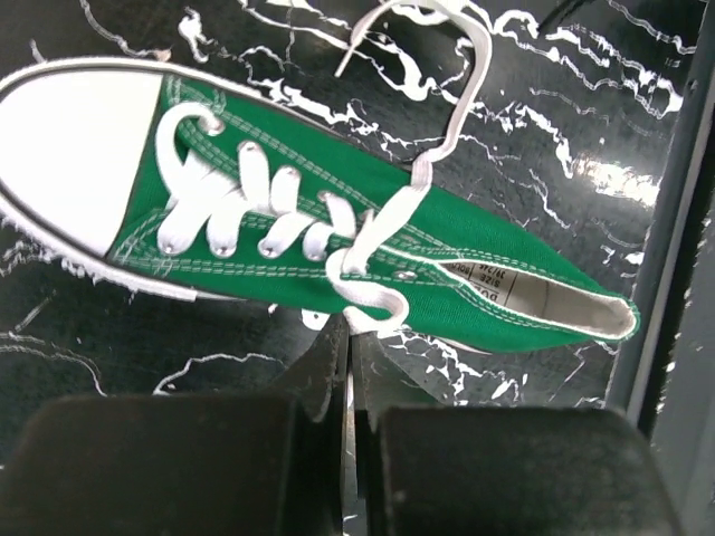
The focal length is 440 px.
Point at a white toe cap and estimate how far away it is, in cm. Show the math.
Pixel: (73, 125)
Endpoints: (44, 220), (86, 71)
Size in the image = sqrt((86 - 44)^2 + (220 - 71)^2) = 155 px
True size: about 5.5 cm
Depth = focal length * true size / size in the image = 440 * 5.5 / 155 = 15.6 cm
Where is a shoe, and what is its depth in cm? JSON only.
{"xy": [140, 164], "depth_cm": 15.3}
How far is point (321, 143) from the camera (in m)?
0.184
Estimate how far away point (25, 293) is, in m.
0.182
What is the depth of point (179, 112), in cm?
15.4
